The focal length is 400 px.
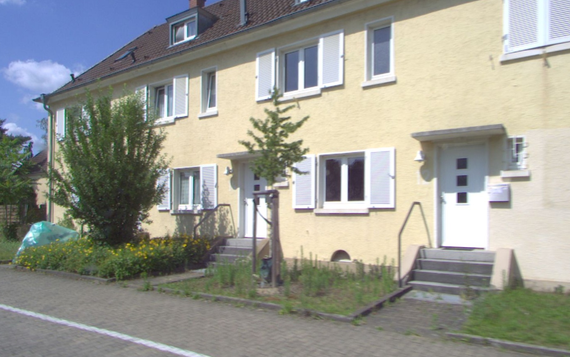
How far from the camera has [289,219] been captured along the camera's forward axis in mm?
10723

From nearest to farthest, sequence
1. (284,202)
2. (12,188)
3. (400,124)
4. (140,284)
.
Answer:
(140,284) < (400,124) < (284,202) < (12,188)

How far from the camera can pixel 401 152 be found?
30.0 feet

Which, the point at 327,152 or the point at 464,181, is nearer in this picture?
the point at 464,181

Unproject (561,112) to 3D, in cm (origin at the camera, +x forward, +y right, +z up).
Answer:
(743, 509, 116)

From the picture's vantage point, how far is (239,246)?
1110 cm

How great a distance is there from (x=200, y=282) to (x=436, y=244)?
5.05 metres

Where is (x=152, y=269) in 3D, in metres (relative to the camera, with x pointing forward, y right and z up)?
(9.38, -3.10, -2.03)

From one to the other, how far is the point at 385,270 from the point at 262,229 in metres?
4.34

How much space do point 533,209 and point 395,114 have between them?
3.41 metres

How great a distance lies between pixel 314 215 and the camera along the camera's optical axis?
1030 centimetres

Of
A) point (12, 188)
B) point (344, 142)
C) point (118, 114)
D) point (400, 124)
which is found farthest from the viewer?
point (12, 188)

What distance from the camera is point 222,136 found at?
12.4 meters

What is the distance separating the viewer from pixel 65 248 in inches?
403

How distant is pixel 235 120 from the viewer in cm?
1211

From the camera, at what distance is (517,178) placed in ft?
25.3

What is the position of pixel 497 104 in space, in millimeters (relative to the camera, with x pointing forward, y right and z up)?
(8053, 4234, 1404)

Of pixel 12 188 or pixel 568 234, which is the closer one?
pixel 568 234

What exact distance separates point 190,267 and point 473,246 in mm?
6757

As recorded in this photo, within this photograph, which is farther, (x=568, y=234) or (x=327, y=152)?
(x=327, y=152)

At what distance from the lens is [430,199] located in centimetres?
866

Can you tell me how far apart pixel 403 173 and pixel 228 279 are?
4.45 metres

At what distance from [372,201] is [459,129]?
2.37 m
